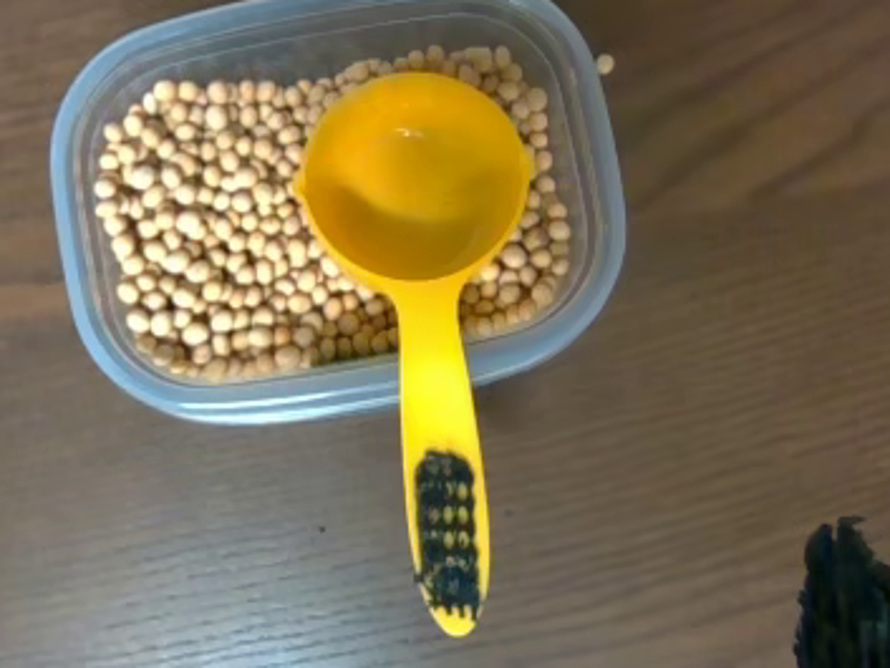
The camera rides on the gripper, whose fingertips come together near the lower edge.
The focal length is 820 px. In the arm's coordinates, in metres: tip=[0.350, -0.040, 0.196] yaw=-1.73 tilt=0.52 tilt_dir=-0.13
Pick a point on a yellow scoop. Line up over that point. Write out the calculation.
Yellow scoop: pixel (414, 167)
Where the gripper would land: (368, 499)
Gap right in the picture ≈ 0.013 m
Gap up in the picture ≈ 0.105 m
Picture right, in the arm's axes = (cos(yaw), sin(yaw)) = (cos(-1.73), sin(-1.73)) = (-0.159, -0.987)
Picture up, in the arm's axes = (-sin(yaw), cos(yaw)) = (0.987, -0.159)
Move = gap right · picture right + gap up · picture up = 0.013 · (-0.159, -0.987) + 0.105 · (0.987, -0.159) = (0.102, -0.030) m
New position = tip + move = (0.350, -0.040) + (0.102, -0.030) = (0.452, -0.070) m
Length of the move = √(0.102² + (-0.030)²) = 0.106 m
Lined up before the move (within 0.02 m)? 0.106 ≥ 0.02, so no
